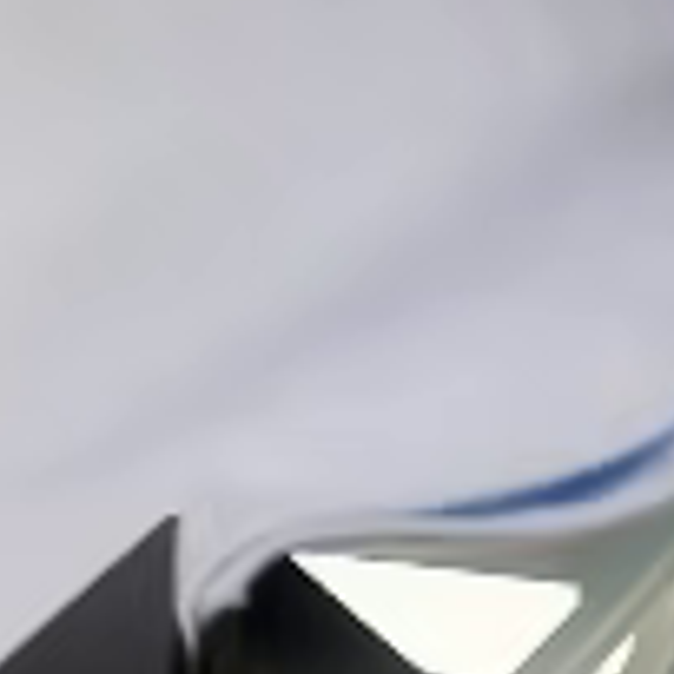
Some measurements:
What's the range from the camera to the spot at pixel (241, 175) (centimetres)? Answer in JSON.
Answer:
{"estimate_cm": 22.3}
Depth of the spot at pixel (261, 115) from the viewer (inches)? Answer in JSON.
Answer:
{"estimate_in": 8.5}
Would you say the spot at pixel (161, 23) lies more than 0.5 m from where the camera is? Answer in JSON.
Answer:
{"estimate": false}
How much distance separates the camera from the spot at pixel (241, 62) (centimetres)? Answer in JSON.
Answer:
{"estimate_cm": 21.3}
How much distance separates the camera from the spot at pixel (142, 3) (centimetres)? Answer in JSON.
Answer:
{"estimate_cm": 21.7}
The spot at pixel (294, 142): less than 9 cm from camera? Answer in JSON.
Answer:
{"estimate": false}
